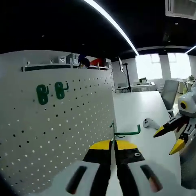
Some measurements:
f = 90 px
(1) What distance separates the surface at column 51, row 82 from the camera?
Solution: 19.0 cm
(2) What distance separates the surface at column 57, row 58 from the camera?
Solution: 257.8 cm
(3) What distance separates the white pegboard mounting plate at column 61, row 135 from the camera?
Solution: 20.4 cm
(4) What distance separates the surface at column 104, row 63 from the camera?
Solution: 450.5 cm
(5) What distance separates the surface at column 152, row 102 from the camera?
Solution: 91.7 cm
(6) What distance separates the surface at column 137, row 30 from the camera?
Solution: 233.6 cm
